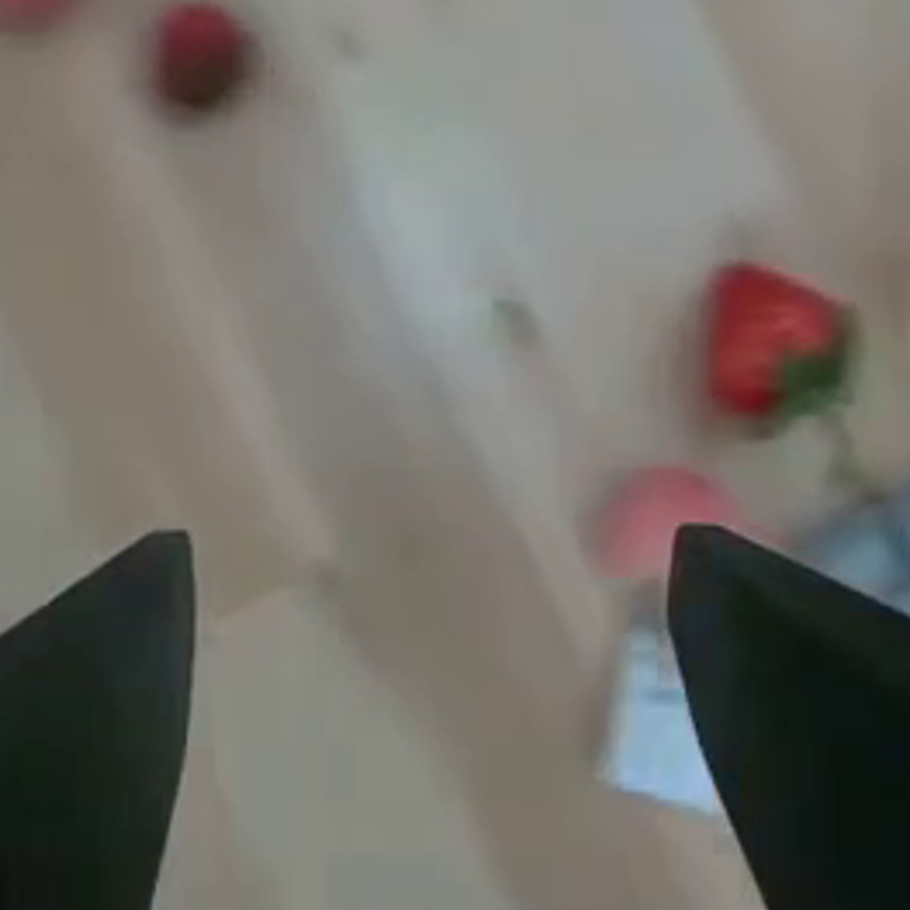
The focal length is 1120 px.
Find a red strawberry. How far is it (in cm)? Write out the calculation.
Pixel: (783, 330)
Opposite edges: (780, 275), (780, 423)
Size in pixels = 423 - 275 = 148 px
True size: about 3.3 cm
Depth = focal length * true size / size in pixels = 1120 * 3.3 / 148 = 25.0 cm
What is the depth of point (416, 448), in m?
0.247
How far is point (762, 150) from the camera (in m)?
0.264
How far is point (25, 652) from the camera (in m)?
0.078
